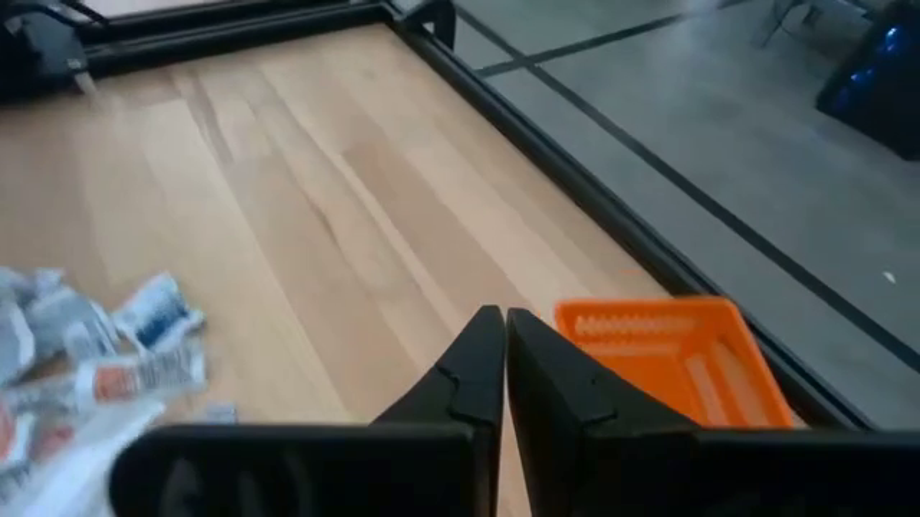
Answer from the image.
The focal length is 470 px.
Question: Tell me how to nudge the arm so it's aiming right at the orange basket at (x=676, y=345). Use centimeters. Digits only. Positive means right and up.
Answer: 12.7, -9.9

Question: How far does the TCP still need to travel forward to reach the level of the orange basket in centimeters? Digits only.
Answer: 16.2

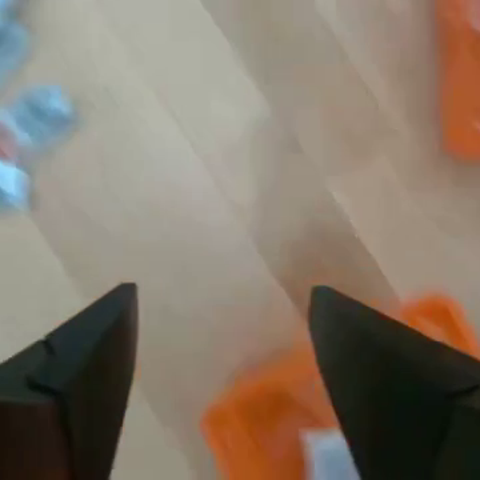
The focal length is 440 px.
Question: Tell me how to nudge the arm so it's aiming right at the orange basket at (x=478, y=140). Use centimeters. Digits only. Count right and up as positive.
Answer: 13.4, 2.7

Question: How far does the TCP still need to travel forward to reach the level of the orange basket at (x=478, y=140) in centimeters? Digits only.
Answer: 12.2

